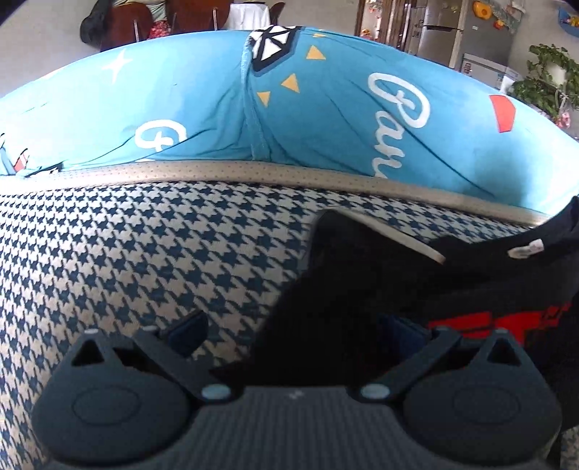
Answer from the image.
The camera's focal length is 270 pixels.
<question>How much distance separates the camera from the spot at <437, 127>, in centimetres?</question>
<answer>27.8 centimetres.</answer>
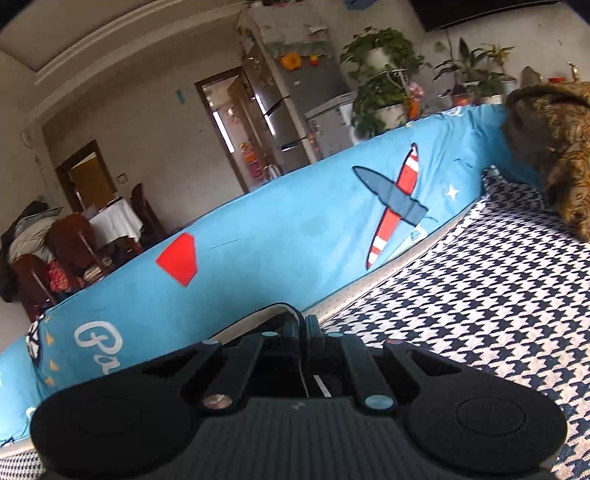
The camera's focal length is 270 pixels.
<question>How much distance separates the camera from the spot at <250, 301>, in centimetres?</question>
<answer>34.6 centimetres.</answer>
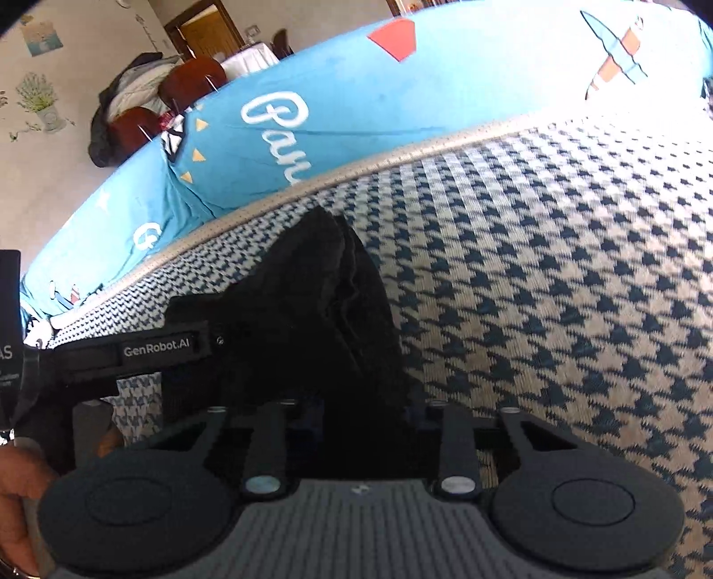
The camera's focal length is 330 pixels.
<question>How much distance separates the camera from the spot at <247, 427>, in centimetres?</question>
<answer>8.0 centimetres.</answer>
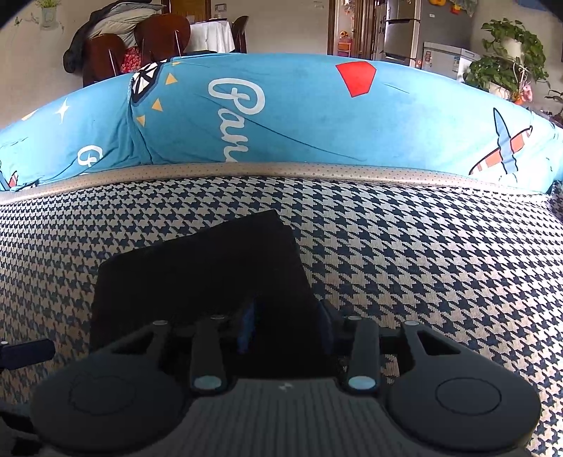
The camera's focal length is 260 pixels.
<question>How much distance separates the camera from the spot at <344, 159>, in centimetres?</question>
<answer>36.2 centimetres.</answer>
